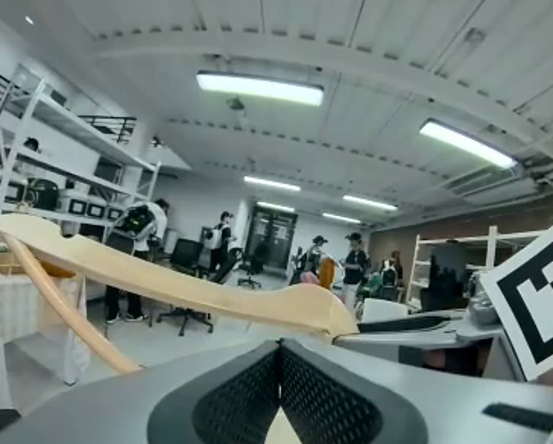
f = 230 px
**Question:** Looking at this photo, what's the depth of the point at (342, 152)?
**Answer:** 355.5 centimeters

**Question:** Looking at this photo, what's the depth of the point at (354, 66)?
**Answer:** 162.2 centimeters

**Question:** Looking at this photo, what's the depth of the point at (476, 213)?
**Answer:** 337.1 centimeters

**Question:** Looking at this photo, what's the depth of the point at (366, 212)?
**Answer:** 498.0 centimeters

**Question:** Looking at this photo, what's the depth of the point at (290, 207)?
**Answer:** 518.5 centimeters

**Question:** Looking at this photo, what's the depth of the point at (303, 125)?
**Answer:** 307.1 centimeters

